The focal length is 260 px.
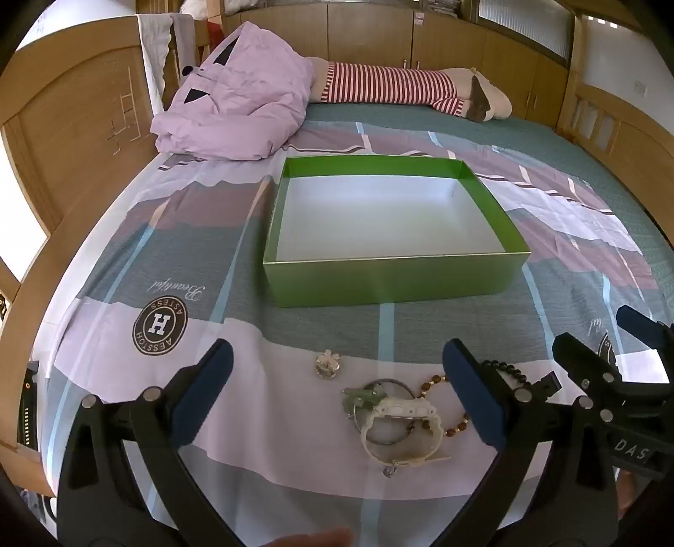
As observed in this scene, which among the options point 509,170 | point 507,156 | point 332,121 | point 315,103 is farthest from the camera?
point 315,103

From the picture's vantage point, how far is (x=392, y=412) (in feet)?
0.55

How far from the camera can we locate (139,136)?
0.44 meters

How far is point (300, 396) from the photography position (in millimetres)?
207

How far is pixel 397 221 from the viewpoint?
0.36 meters

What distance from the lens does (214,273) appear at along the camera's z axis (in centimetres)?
29.8

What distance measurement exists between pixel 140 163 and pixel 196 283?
0.46 metres

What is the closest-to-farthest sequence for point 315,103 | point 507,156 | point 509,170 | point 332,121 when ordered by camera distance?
point 509,170 → point 507,156 → point 332,121 → point 315,103

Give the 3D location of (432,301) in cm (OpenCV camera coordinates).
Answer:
(10.5, 3.7, 27.1)

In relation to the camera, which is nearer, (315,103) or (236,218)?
(236,218)

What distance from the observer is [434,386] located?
0.21 metres

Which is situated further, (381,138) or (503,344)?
(381,138)

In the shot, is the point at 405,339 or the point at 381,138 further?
the point at 381,138

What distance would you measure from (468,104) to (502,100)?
20.1 centimetres

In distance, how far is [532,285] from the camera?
280 millimetres

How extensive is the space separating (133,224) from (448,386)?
55.0 cm

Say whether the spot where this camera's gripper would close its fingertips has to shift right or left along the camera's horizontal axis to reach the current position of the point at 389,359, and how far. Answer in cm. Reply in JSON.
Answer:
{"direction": "right", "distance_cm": 5.0}

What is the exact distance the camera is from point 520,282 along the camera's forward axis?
0.28 meters

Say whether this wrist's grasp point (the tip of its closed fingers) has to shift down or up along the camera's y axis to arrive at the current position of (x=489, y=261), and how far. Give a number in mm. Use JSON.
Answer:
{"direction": "up", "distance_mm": 41}

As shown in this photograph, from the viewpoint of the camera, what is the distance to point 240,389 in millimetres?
193

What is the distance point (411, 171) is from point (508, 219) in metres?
0.17

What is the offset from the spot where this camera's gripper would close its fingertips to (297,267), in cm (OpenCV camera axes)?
(-3.4, -3.5, 8.7)

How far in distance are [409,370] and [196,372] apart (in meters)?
0.20

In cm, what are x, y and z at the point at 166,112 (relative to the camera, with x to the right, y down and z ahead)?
(-36.7, -33.4, 39.2)

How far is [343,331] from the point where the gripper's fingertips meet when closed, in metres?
0.12

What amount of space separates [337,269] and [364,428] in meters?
0.14

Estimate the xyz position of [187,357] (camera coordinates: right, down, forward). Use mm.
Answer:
(-155, 93, 225)
